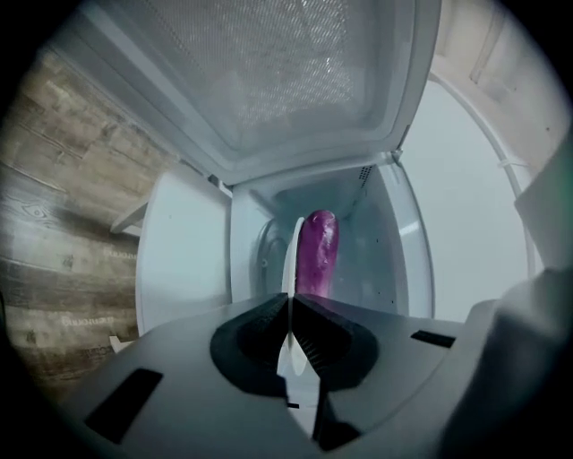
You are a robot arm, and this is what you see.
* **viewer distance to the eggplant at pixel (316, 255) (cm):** 12.9
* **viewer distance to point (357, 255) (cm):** 31.7
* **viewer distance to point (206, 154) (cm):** 11.6
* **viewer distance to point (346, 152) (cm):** 13.2
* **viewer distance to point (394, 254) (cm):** 13.7
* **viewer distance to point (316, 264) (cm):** 12.8
